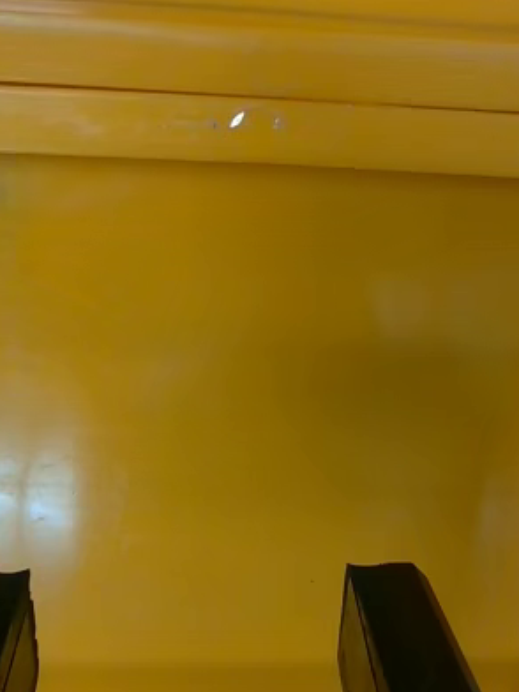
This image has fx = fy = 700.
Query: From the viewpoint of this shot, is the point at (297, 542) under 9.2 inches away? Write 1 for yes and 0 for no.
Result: 0
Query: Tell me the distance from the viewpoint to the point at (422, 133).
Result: 16.1 centimetres
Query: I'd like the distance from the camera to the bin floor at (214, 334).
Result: 24.7 centimetres
